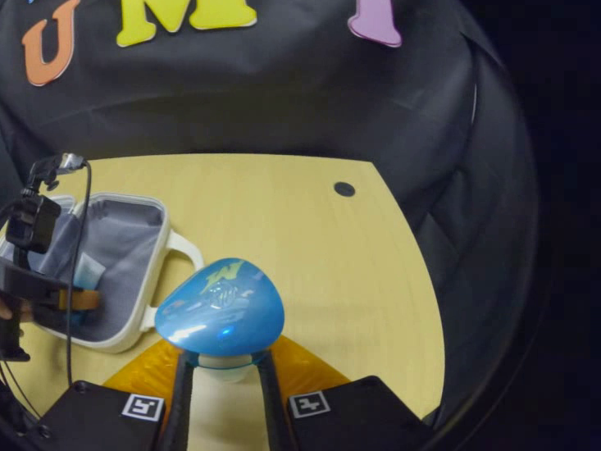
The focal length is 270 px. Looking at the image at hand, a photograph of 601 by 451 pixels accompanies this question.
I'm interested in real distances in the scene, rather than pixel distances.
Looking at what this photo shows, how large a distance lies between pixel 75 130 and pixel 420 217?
1.285 m

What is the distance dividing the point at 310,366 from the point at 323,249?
389 mm

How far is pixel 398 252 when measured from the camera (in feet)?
1.667

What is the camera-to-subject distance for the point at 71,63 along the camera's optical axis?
38.6 cm

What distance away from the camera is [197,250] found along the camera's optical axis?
0.416 metres

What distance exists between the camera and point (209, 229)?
0.481 metres

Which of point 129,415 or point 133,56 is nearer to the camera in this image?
point 129,415

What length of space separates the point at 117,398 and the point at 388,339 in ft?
1.320

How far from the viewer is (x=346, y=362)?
0.340 m

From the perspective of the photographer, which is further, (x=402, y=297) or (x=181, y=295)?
(x=402, y=297)

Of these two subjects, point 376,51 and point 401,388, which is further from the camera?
point 376,51

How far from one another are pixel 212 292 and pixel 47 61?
870 millimetres

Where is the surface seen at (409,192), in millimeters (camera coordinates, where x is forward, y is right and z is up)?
(922, 405, 134)

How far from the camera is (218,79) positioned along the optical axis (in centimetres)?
55.1

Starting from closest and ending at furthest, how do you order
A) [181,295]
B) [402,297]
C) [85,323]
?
[181,295]
[85,323]
[402,297]

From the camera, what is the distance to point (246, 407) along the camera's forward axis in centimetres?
25.8

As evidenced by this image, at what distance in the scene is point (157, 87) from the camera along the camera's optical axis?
52.9cm

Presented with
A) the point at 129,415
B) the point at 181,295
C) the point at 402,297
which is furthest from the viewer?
the point at 402,297

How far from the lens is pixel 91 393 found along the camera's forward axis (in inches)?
1.93

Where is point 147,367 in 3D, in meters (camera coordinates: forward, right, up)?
(0.081, -0.056, -0.066)

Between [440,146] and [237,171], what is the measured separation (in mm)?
669

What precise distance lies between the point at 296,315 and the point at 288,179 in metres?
0.368

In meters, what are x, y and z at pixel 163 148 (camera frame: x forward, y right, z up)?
(0.668, -0.376, 0.260)
